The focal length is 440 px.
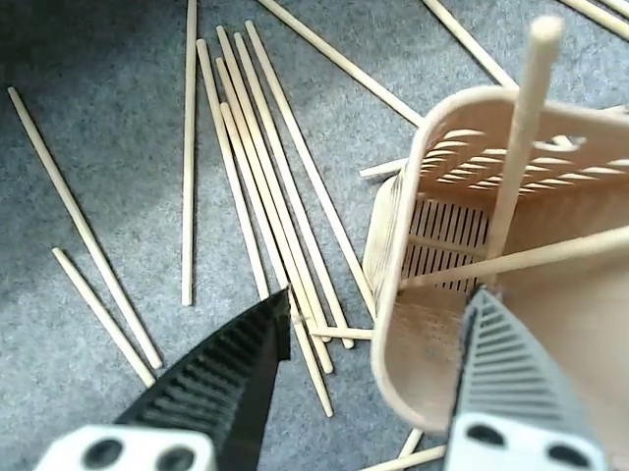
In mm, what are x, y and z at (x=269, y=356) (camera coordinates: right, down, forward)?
(-12, 31, 114)

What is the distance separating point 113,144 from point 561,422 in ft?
0.872

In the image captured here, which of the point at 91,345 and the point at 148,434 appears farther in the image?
the point at 91,345

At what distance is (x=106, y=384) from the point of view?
267 millimetres

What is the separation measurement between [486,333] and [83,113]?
26.3 centimetres

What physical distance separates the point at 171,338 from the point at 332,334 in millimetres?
96

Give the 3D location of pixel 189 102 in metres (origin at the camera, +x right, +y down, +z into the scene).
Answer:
(-0.073, -0.078, 0.260)

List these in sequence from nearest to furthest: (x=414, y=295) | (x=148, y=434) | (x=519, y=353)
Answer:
1. (x=148, y=434)
2. (x=519, y=353)
3. (x=414, y=295)

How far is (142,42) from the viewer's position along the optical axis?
0.268 metres

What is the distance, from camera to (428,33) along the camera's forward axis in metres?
0.254

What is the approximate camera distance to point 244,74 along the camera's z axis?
0.262 meters

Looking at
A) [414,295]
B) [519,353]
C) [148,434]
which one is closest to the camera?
[148,434]

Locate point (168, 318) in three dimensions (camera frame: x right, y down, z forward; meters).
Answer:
(-0.087, 0.050, 0.264)

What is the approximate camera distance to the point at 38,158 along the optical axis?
0.272 m

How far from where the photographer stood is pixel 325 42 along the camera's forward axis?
0.257 meters

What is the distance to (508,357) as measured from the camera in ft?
0.315

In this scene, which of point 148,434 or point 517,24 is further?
point 517,24

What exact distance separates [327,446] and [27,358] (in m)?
0.190

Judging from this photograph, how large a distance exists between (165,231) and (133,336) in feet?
0.216

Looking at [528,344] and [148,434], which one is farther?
[528,344]

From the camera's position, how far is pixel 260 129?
26.0 centimetres

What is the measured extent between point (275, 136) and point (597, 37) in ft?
0.615

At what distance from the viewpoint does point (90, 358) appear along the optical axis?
268 millimetres
